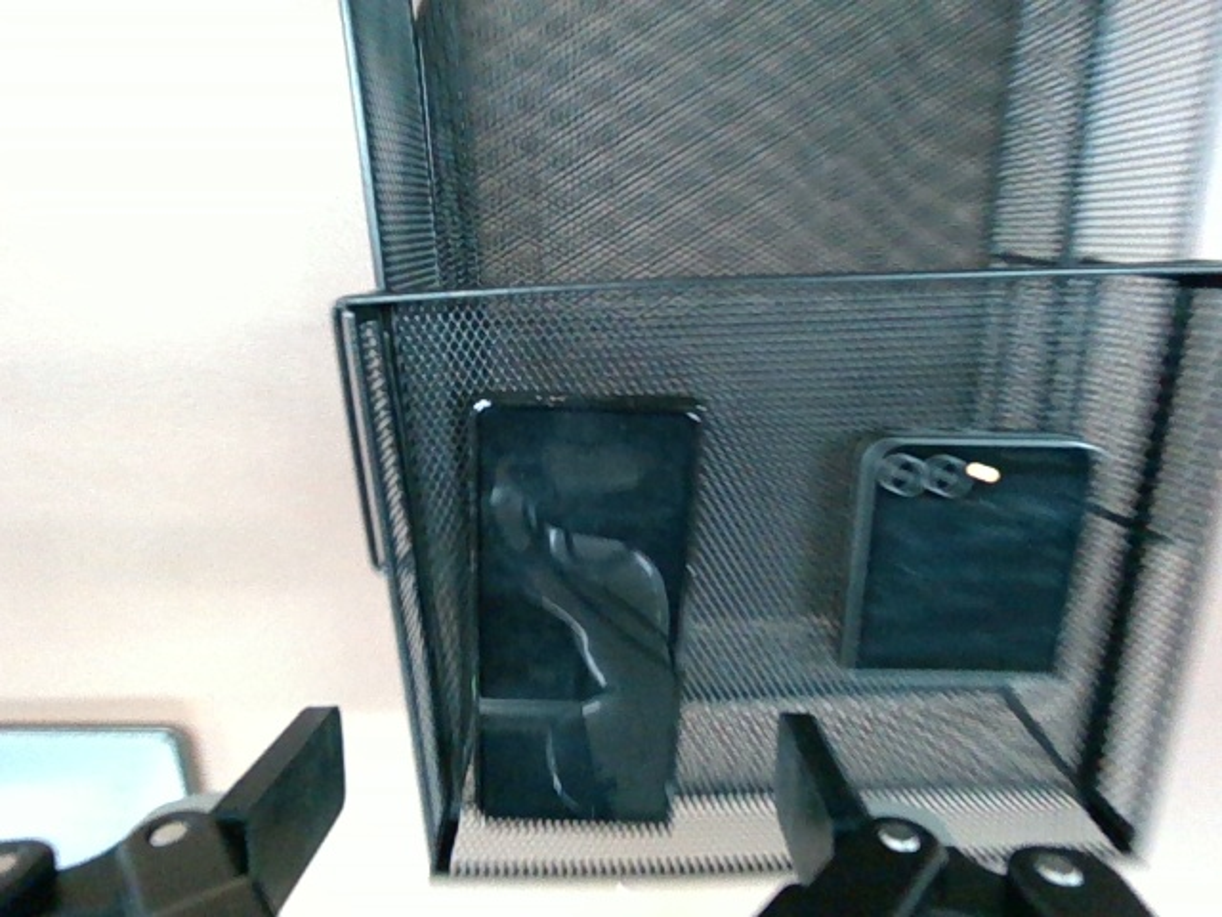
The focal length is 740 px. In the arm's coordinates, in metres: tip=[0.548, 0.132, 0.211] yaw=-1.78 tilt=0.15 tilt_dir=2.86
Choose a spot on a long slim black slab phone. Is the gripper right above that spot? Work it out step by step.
Long slim black slab phone: at (583, 574)
Going straight down, the gripper lands at: (582, 584)
Offset right in the image: about 0.000 m
Offset up in the image: about 0.003 m
Image right, in the arm's axes = (cos(yaw), sin(yaw)) = (cos(-1.78), sin(-1.78)) = (-0.208, -0.978)
Image up, in the arm's axes = (-sin(yaw), cos(yaw)) = (0.978, -0.208)
Move = offset right * image right + offset up * image up = 0.000 * (-0.208, -0.978) + 0.003 * (0.978, -0.208) = (0.003, -0.001) m
Target = tip + move = (0.548, 0.132) + (0.003, -0.001) = (0.551, 0.131) m
Distance to move = sqrt(0.003^2 + (-0.001)^2) = 0.003 m
Lined up (within 0.02 m)? 0.003 < 0.02, so yes
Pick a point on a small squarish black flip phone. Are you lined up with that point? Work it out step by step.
Small squarish black flip phone: at (972, 553)
Going straight down, the gripper lands at: (582, 584)
Offset right in the image: about 0.122 m
Offset up in the image: about 0.012 m
Image right, in the arm's axes = (cos(yaw), sin(yaw)) = (cos(-1.78), sin(-1.78)) = (-0.208, -0.978)
Image up, in the arm's axes = (-sin(yaw), cos(yaw)) = (0.978, -0.208)
Move = offset right * image right + offset up * image up = 0.122 * (-0.208, -0.978) + 0.012 * (0.978, -0.208) = (-0.014, -0.122) m
Target = tip + move = (0.548, 0.132) + (-0.014, -0.122) = (0.534, 0.010) m
Distance to move = sqrt((-0.014)^2 + (-0.122)^2) = 0.123 m
Lined up (within 0.02 m)? 0.123 >= 0.02, so no
